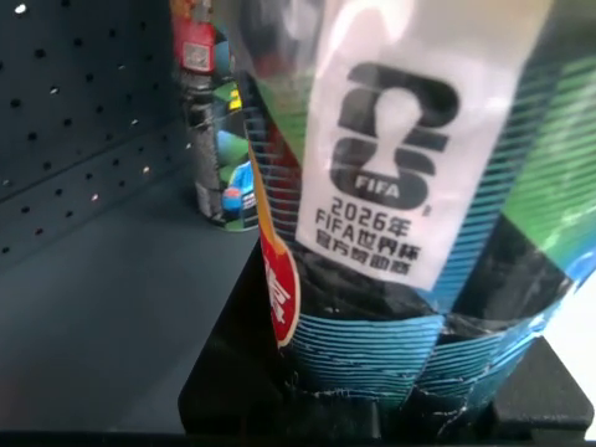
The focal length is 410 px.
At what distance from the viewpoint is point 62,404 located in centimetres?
25.1

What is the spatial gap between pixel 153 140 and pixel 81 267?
4.77 inches

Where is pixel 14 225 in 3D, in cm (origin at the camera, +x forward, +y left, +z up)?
(30.2, 19.9, -0.1)

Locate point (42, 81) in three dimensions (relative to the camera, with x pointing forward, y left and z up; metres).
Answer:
(0.272, 0.161, 0.090)

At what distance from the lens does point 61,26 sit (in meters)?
0.264

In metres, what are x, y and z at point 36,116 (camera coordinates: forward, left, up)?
(0.280, 0.170, 0.070)

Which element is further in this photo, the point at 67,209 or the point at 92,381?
the point at 67,209

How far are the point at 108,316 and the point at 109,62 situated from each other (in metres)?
0.179

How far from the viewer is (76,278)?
1.029 feet

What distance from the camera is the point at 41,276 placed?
12.24 inches

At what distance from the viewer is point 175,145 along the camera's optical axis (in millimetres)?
390

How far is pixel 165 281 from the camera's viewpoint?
321 mm

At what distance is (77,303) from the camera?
299mm

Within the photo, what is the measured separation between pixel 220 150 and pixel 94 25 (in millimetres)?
112

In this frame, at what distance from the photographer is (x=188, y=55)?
25.6 cm

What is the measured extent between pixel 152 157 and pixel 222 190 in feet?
0.299

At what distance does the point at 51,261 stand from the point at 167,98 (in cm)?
15.8

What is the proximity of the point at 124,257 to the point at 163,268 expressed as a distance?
3.2 cm

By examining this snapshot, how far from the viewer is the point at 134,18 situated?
29.9 cm

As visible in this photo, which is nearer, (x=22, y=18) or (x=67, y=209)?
(x=22, y=18)

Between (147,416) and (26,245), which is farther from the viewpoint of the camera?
(26,245)
